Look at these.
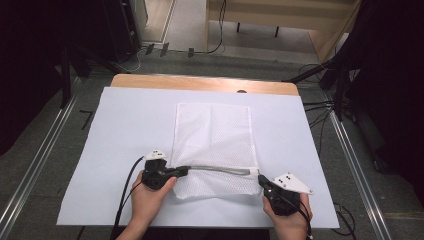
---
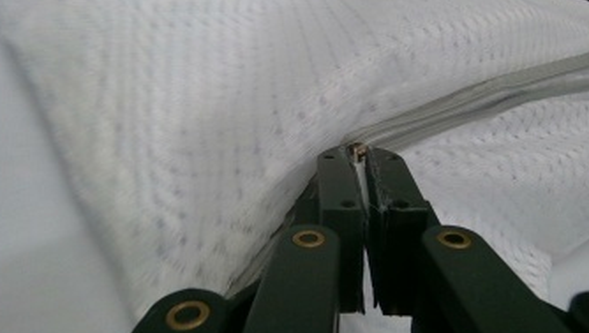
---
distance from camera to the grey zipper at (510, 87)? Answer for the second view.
Somewhere near 15.7 cm.
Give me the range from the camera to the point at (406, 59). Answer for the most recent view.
14.0 cm or so.
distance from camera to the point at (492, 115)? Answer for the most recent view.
Looks like 15.1 cm.
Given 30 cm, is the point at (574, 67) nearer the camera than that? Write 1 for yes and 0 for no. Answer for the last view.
1
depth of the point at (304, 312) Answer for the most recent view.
Looks like 5.4 cm.
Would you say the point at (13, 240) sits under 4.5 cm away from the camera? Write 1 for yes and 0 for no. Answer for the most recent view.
0
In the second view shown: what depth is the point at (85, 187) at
Approximately 10.4 cm.
